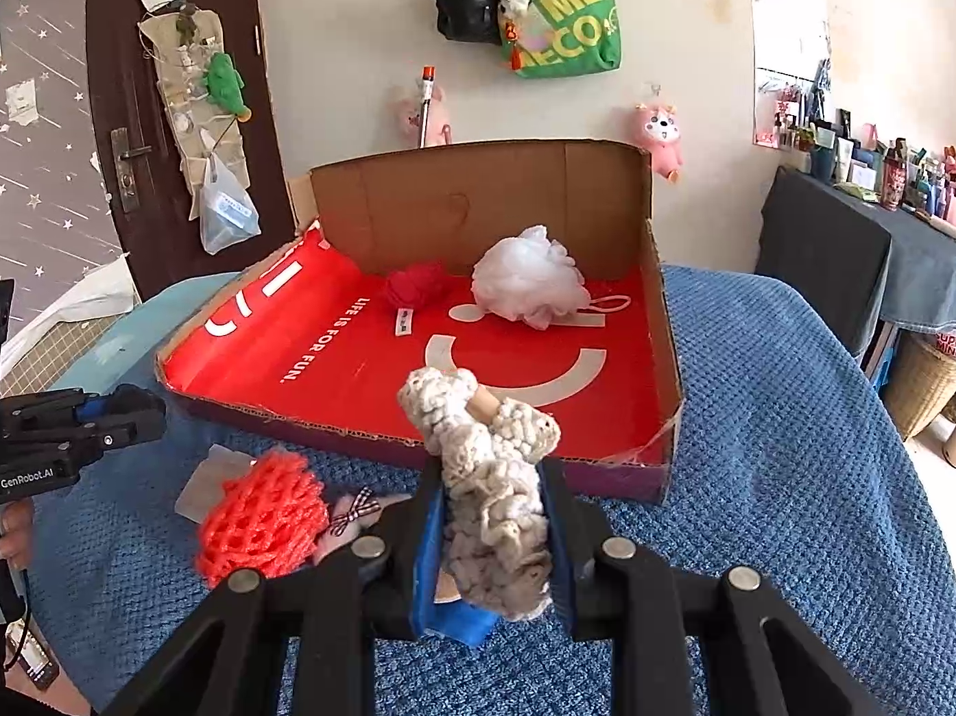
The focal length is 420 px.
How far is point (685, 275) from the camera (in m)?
0.412
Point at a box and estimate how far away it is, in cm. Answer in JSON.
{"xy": [301, 353], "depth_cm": 34.4}
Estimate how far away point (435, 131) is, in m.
1.179
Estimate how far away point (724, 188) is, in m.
1.135
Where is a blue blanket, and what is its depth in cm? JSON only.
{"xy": [792, 449], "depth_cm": 21.2}
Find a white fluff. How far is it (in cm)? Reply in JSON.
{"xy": [525, 279], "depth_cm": 31.0}
